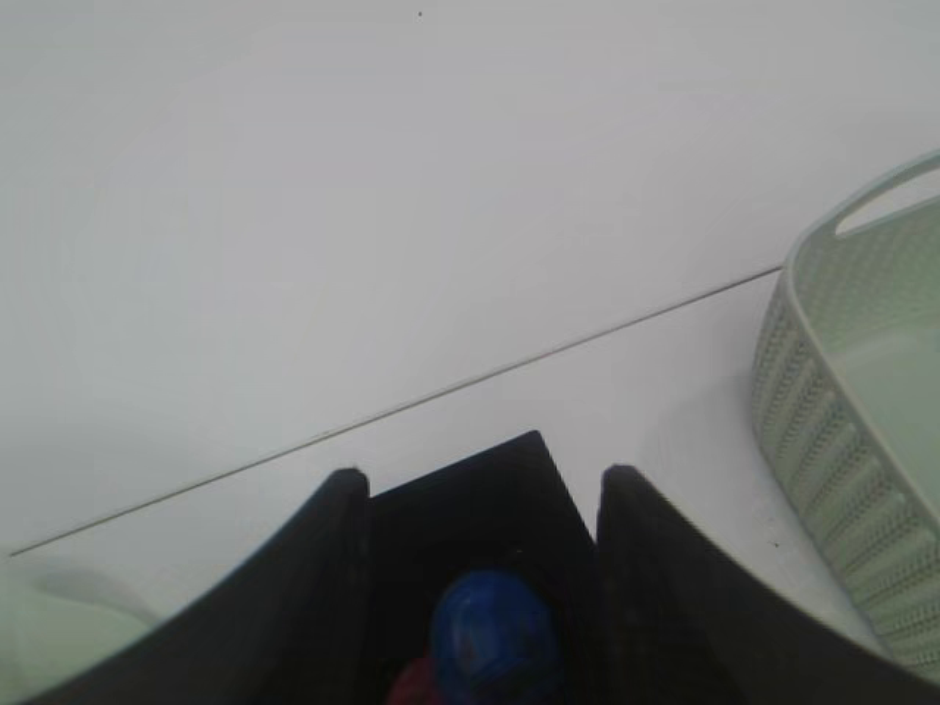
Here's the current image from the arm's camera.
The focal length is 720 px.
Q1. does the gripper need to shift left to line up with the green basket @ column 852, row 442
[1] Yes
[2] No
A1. 2

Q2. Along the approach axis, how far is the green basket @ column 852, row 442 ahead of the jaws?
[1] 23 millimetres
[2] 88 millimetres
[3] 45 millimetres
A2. 2

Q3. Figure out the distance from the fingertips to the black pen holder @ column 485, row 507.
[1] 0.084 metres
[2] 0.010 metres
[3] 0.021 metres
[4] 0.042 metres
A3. 1

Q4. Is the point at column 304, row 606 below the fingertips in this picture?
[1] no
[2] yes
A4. 2

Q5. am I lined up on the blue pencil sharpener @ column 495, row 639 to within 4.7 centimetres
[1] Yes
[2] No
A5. 2

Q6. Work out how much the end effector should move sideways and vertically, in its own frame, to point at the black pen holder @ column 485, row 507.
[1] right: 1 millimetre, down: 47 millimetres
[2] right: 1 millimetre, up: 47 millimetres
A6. 1

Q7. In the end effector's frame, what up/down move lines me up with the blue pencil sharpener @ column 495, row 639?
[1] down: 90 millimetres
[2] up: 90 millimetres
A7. 1

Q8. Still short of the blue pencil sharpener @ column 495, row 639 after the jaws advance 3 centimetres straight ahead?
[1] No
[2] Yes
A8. 2

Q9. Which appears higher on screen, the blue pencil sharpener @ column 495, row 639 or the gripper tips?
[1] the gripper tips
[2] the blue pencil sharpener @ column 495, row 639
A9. 1

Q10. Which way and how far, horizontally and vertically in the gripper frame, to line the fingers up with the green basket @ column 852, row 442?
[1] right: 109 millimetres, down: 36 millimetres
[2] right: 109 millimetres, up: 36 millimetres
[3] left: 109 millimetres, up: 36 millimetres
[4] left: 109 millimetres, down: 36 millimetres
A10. 1

